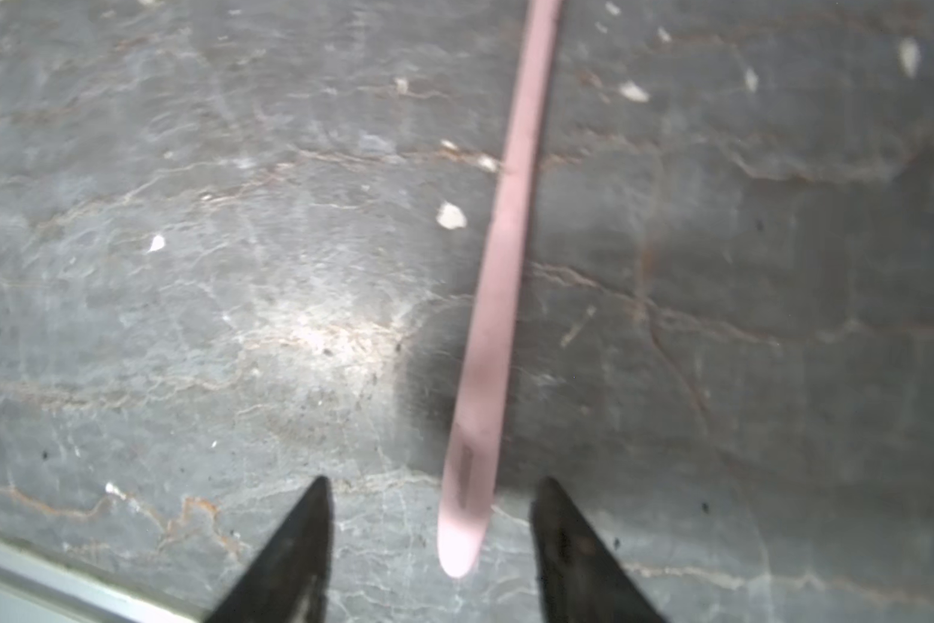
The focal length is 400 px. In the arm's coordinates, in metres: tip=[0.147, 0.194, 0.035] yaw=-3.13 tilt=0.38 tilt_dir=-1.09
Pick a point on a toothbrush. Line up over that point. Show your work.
Toothbrush: at (479, 409)
Going straight down, the gripper lands at: (459, 431)
Offset right in the picture ≈ 0.006 m
Offset up in the picture ≈ 0.008 m
Picture right, in the arm's axes = (cos(yaw), sin(yaw)) = (cos(-3.13), sin(-3.13)) = (-1.000, -0.012)
Picture up, in the arm's axes = (-sin(yaw), cos(yaw)) = (0.012, -1.000)
Move = offset right × picture right + offset up × picture up = 0.006 × (-1.000, -0.012) + 0.008 × (0.012, -1.000) = (-0.006, -0.008) m
Target = tip + move = (0.147, 0.194) + (-0.006, -0.008) = (0.141, 0.186) m
Distance to move = √((-0.006)² + (-0.008)²) = 0.010 m
Lined up to begin with (within 0.02 m)? 0.010 < 0.02, so yes
